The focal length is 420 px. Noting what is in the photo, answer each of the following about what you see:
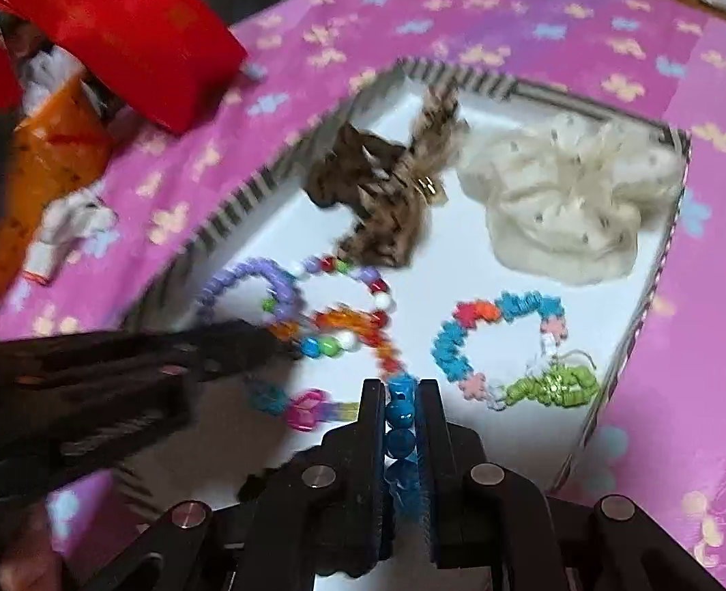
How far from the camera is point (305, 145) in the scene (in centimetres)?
26.6

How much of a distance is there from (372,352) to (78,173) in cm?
41.0

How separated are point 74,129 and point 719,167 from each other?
1.933 feet

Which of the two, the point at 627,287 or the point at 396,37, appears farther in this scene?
the point at 396,37

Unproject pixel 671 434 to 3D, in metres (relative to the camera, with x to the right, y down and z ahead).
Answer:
(0.134, 0.063, 0.141)

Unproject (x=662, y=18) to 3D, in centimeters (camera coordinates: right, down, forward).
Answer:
(36.4, -34.3, 33.6)

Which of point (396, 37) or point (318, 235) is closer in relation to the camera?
point (318, 235)

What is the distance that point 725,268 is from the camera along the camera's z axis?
0.556 ft

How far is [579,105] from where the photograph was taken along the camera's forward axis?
221mm

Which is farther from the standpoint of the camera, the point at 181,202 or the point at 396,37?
the point at 396,37

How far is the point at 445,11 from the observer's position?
1.393ft

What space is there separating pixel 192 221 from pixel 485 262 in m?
0.219

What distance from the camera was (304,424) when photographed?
18.8 cm

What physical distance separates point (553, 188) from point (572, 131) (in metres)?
0.050

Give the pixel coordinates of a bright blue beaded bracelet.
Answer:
[402,437]

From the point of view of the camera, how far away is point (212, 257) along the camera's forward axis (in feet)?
0.817

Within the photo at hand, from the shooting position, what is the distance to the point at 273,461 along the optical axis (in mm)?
184

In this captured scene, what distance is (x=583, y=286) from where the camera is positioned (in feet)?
0.621
